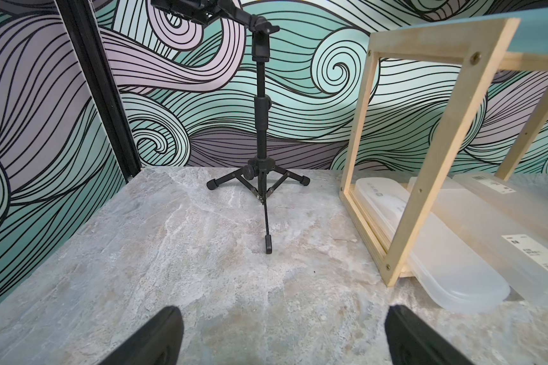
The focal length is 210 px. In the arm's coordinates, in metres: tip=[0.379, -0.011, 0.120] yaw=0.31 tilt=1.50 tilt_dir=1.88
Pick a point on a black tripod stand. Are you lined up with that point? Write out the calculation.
Black tripod stand: at (261, 29)
Spot straight below the gripper: below the picture
Gap right in the picture ≈ -0.026 m
Gap up in the picture ≈ 0.221 m
Picture right, in the arm's axes = (cos(yaw), sin(yaw)) = (cos(0.31), sin(0.31)) = (0.952, 0.305)
Picture up, in the arm's axes = (-sin(yaw), cos(yaw)) = (-0.305, 0.952)
Move = gap right * picture right + gap up * picture up = -0.026 * (0.952, 0.305) + 0.221 * (-0.305, 0.952) = (-0.092, 0.202) m
Target = tip + move = (0.379, -0.011) + (-0.092, 0.202) = (0.287, 0.191) m
Distance to move = sqrt((-0.092)^2 + 0.202^2) = 0.222 m
Lined up (within 0.02 m)? 0.222 >= 0.02, so no
